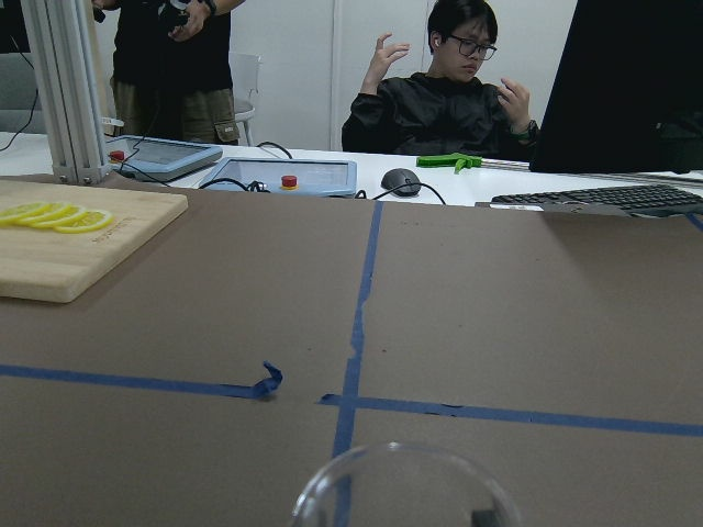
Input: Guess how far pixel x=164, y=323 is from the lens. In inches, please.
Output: About 15.7 inches.
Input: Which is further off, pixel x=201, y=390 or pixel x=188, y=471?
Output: Pixel x=201, y=390.
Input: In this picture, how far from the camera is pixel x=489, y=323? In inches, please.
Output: About 16.5 inches.
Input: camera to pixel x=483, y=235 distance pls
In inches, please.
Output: About 23.2 inches.
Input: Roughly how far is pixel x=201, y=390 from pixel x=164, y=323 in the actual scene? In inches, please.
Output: About 3.6 inches.
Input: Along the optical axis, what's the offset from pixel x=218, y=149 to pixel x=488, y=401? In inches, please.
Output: About -33.8 inches.
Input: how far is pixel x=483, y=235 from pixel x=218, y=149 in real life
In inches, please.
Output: About 31.3 inches.
